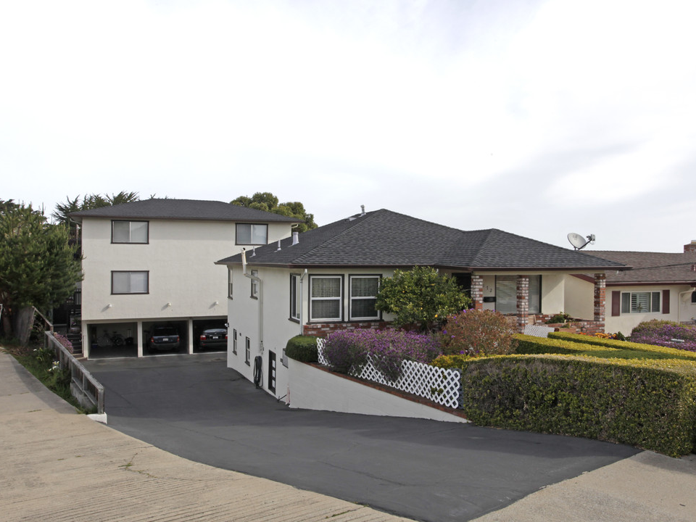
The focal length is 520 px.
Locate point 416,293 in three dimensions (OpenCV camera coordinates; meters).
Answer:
(2.07, 0.98, 15.63)

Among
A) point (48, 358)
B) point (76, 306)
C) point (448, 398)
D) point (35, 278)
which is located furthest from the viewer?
point (76, 306)

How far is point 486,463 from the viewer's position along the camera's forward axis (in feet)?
22.1

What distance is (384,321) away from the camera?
54.5ft

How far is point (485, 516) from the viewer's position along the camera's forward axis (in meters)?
4.96

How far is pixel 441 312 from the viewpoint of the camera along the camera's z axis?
15256 mm

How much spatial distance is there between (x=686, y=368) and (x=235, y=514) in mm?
6112

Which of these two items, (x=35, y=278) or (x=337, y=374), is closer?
(x=337, y=374)

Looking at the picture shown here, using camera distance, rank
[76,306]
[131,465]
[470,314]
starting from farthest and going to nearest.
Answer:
[76,306] > [470,314] > [131,465]

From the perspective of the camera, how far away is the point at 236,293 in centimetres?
2389

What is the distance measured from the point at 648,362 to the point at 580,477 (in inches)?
101

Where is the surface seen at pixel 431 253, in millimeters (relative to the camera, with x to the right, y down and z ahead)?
(2903, -264, 18076)

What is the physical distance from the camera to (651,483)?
5.86 metres

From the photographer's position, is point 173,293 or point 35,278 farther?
point 173,293

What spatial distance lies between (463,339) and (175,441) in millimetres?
6699

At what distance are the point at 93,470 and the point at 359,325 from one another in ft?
32.2

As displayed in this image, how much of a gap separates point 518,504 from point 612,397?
2.97 meters

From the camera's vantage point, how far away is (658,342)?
15.2 meters

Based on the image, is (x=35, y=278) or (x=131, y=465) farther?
(x=35, y=278)

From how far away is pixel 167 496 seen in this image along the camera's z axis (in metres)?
5.84

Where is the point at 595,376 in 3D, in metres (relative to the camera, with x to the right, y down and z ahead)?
(3.62, 1.69, 7.55)

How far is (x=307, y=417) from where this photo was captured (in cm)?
1305

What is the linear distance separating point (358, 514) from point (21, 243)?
21019mm
